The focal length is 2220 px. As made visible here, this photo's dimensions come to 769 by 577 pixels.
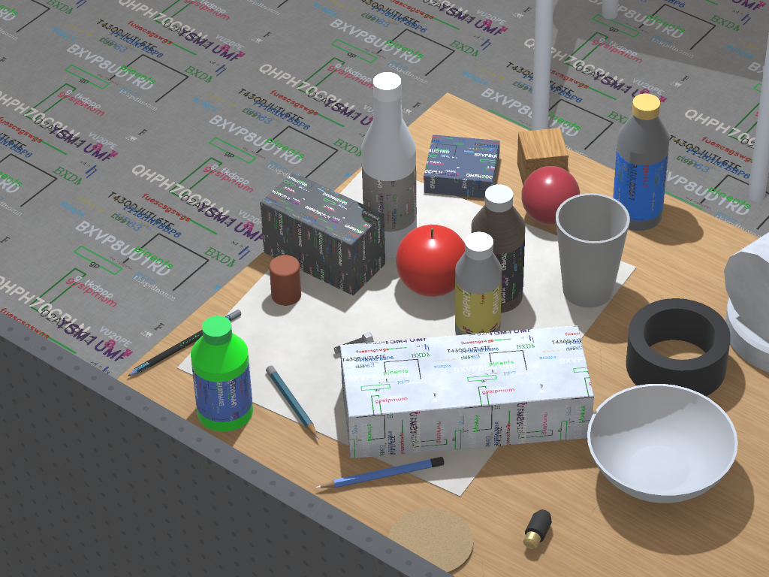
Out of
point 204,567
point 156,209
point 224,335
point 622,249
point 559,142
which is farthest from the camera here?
point 156,209

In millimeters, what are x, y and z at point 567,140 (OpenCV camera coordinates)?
(311, -252, 3779)

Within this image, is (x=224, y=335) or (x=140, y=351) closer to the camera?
(x=224, y=335)

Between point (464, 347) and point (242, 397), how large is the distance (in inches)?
9.32

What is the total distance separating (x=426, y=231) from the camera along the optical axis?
243.3 cm

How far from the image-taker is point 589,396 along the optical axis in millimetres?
2266

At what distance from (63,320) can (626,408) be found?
1411mm

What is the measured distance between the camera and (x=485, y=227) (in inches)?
93.38

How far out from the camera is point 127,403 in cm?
176.7

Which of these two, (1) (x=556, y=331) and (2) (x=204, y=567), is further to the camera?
(1) (x=556, y=331)

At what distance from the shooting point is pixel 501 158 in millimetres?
2631

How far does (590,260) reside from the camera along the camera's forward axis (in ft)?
7.828

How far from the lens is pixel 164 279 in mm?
3551

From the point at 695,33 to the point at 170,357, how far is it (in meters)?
1.842

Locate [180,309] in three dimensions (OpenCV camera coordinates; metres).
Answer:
(-0.321, 0.034, 3.502)

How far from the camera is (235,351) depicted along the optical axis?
2.268 meters

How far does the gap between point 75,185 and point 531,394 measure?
5.315ft

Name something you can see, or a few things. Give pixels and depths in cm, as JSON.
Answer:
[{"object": "bottle", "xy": [221, 376], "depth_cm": 226.8}, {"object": "bowl", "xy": [661, 442], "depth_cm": 229.9}]
